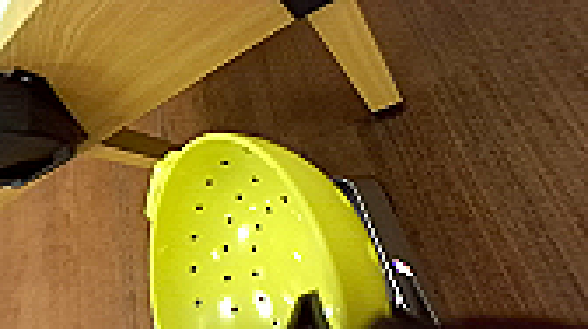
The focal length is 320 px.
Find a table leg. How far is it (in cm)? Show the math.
Pixel: (355, 57)
Edges: (342, 64), (376, 47)
Apparent span = sqrt((376 - 342)^2 + (64 - 47)^2) = 38 px
True span: about 7.2 cm
Distance from the camera = focal length * true span / apparent span = 320 * 7.2 / 38 = 60.6 cm
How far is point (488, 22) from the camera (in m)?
0.771
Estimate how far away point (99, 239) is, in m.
1.597
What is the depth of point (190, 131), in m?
1.330
